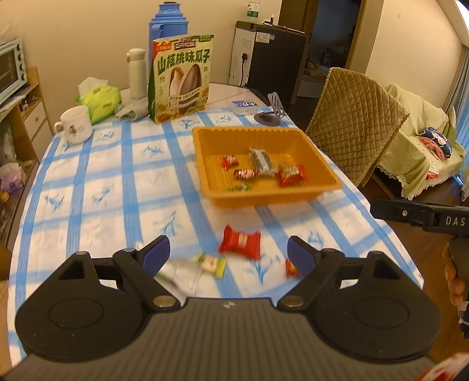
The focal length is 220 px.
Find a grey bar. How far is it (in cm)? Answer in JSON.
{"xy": [262, 161], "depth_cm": 47.8}
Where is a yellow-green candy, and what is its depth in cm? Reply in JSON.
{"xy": [213, 264], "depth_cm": 30.9}
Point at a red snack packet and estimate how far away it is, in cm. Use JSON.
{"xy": [240, 241], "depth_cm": 32.6}
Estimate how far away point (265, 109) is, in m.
0.742
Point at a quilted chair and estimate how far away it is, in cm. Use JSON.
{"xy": [351, 117], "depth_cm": 83.9}
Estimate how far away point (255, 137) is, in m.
0.509
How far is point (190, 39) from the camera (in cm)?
47.9
